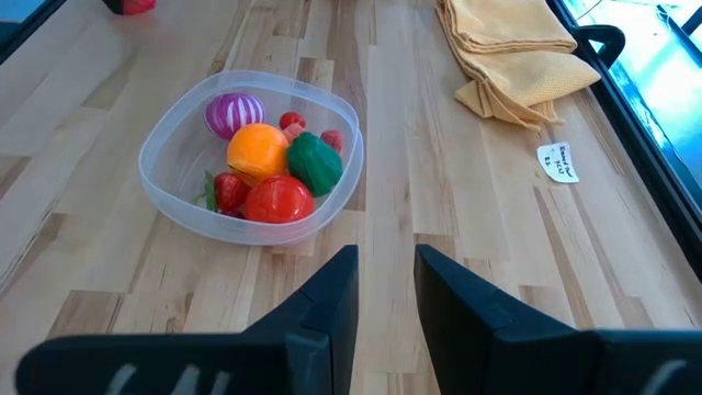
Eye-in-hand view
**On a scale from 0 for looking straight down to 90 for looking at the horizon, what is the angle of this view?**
36°

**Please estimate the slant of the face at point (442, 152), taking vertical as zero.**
90°

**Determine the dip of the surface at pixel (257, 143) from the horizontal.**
9°

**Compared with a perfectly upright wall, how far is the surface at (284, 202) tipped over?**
71°

